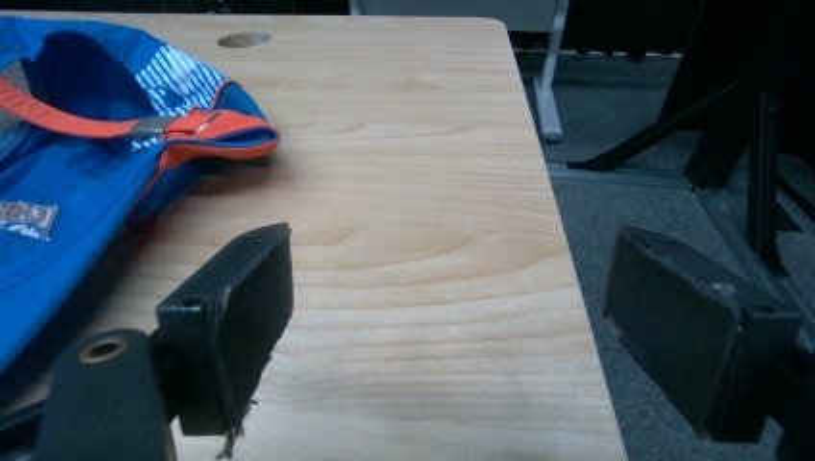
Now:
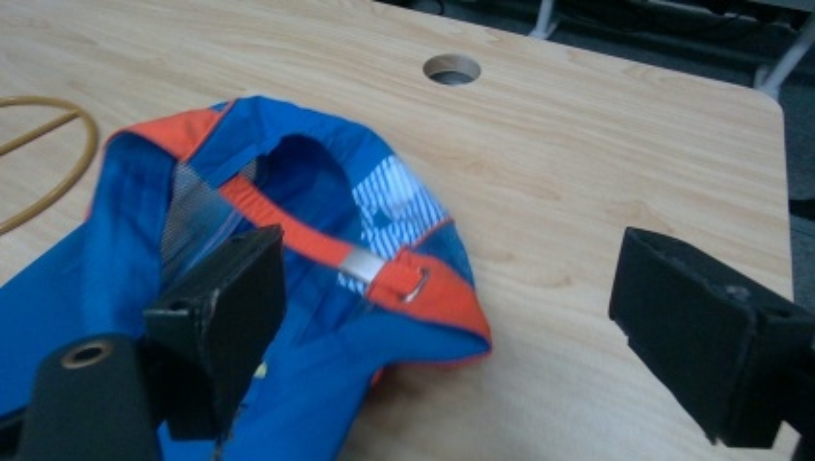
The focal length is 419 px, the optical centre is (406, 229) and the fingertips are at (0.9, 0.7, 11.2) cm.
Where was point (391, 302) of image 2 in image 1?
[184, 137]
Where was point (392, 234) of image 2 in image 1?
[185, 106]
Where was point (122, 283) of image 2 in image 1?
out of view
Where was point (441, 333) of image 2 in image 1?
[233, 140]
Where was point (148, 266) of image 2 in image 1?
out of view
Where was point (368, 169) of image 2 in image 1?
[148, 58]
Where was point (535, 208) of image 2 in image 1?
[327, 95]
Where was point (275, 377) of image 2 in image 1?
[65, 211]
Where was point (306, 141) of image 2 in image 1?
[74, 38]
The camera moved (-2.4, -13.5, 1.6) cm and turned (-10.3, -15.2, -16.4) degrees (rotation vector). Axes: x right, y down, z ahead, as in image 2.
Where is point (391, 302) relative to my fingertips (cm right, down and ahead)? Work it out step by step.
Same point in image 1: (184, 137)
Lens distortion: small
With the camera's turn undone = (184, 137) rotated by (10.3, 15.2, 16.4) degrees = (344, 23)
Disparity in y = 23 - 302 = -279 px
Pixels from centre = 23 - 229 = -206 px
Depth = (focal length · move down - pixels from centre · move ahead) / disparity = (419 · (-13.5) - (-206) · 1.6) / (-279) = (-5656.5 - (-329.6)) / (-279) = -5326.9 / (-279) = 19.1 cm
Right of the camera = (x - centre x) · depth / focal length = (391 - 406) · 19.1 / 419 = -0.7 cm
Down from the camera = (y - centre y) · depth / focal length = (302 - 229) · 19.1 / 419 = 3.3 cm
Offset = (right, down, depth) - fingertips = (-0.7, 3.3, 19.1) - (0.9, 0.7, 11.2) = (-1.6, 2.6, 7.9) cm
Between the fingers? no
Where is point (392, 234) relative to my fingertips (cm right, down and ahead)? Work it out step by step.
Same point in image 1: (185, 106)
Lens distortion: small
With the camera's turn undone = (185, 106) rotated by (10.3, 15.2, 16.4) degrees = (352, -9)
Disparity in y = -9 - 234 = -243 px
Pixels from centre = -9 - 229 = -238 px
Depth = (focal length · move down - pixels from centre · move ahead) / disparity = (419 · (-13.5) - (-238) · 1.6) / (-243) = (-5656.5 - (-380.8)) / (-243) = -5275.7 / (-243) = 21.7 cm
Right of the camera = (x - centre x) · depth / focal length = (392 - 406) · 21.7 / 419 = -0.7 cm
Down from the camera = (y - centre y) · depth / focal length = (234 - 229) · 21.7 / 419 = 0.3 cm
Offset = (right, down, depth) - fingertips = (-0.7, 0.3, 21.7) - (0.9, 0.7, 11.2) = (-1.6, -0.4, 10.5) cm
Between the fingers? no
